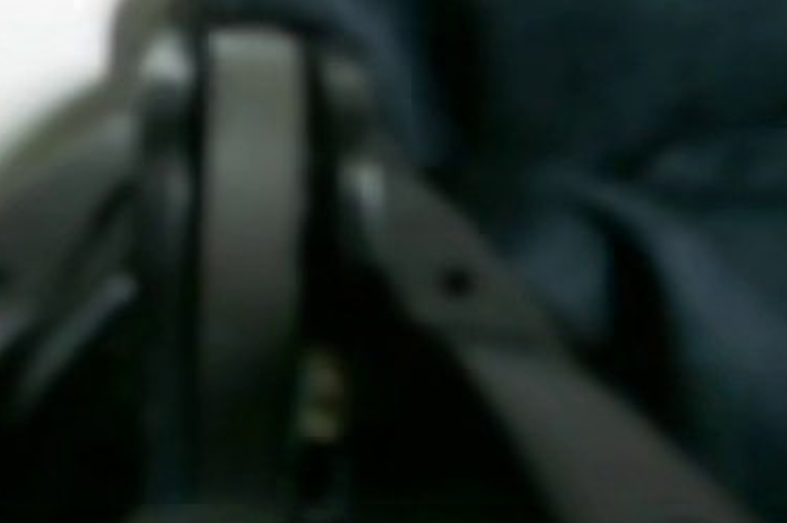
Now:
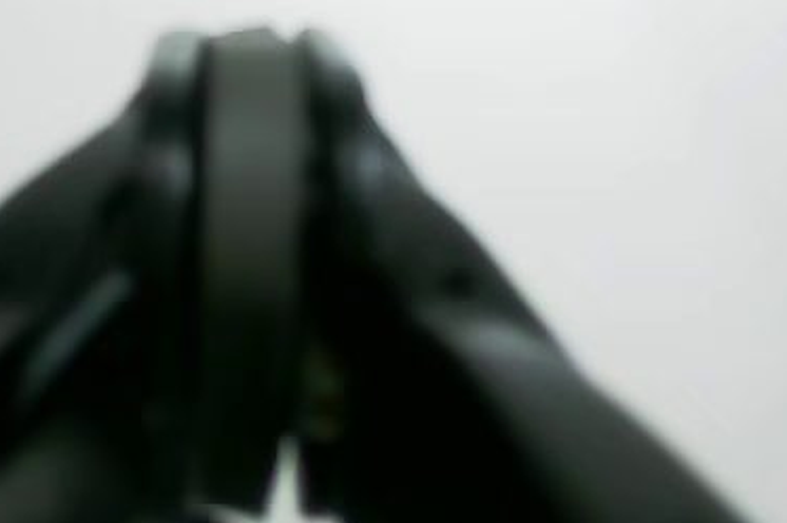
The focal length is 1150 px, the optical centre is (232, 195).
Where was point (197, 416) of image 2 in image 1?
on the gripper
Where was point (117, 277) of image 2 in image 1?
on the gripper
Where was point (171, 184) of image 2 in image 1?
on the gripper
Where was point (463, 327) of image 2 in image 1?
on the gripper
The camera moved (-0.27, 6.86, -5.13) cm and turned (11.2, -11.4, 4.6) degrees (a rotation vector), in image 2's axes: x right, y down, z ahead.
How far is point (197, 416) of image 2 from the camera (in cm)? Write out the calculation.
Same point in image 1: it moves with the camera, so can't triangulate
Depth by eye ≈ 10.3 cm
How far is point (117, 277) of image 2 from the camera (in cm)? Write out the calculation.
Same point in image 1: it moves with the camera, so can't triangulate
Depth by eye ≈ 8.9 cm
